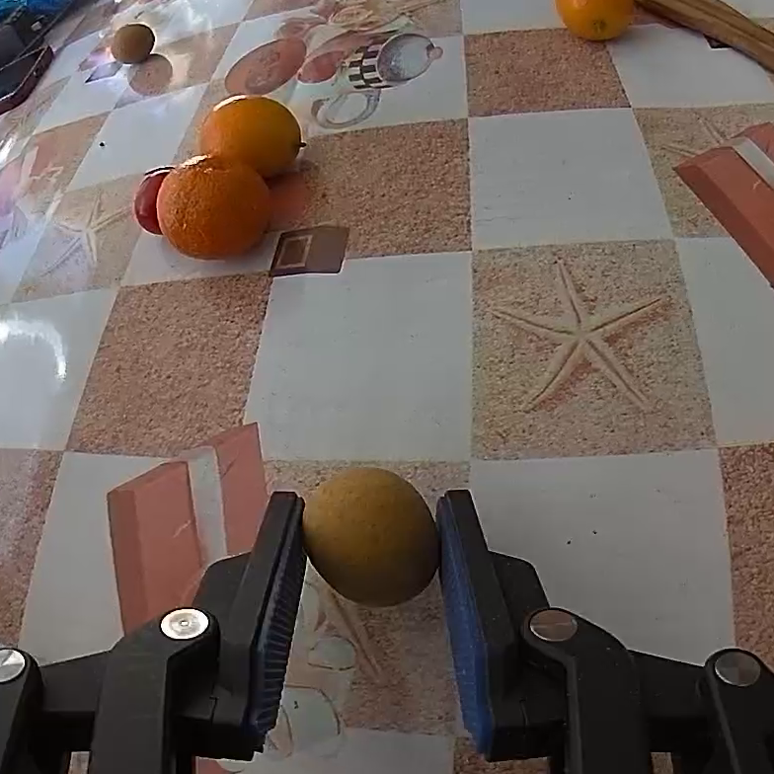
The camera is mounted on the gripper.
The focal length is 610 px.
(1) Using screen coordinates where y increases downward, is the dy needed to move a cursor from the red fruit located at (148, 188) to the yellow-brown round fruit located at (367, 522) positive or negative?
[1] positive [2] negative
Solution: 1
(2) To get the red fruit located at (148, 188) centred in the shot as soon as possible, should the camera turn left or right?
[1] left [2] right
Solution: 1
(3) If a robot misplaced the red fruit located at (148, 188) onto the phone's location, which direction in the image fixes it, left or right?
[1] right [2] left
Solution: 1
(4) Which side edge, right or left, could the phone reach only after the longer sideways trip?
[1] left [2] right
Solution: 2
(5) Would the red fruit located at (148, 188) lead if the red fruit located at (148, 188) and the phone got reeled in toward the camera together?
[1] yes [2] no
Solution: 1
